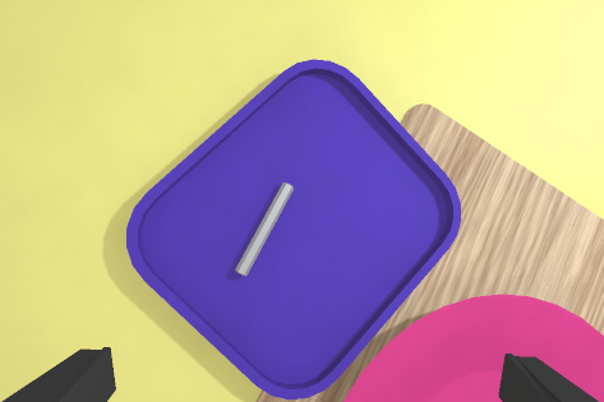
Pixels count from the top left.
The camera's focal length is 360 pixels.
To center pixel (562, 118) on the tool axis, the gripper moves 0.197 m to the right and 0.064 m up.
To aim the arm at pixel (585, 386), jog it 0.194 m to the right and 0.120 m down.
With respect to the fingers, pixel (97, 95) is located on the left.
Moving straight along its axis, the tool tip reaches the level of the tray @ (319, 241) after 0.145 m.
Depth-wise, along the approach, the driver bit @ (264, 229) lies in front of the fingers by 0.133 m.
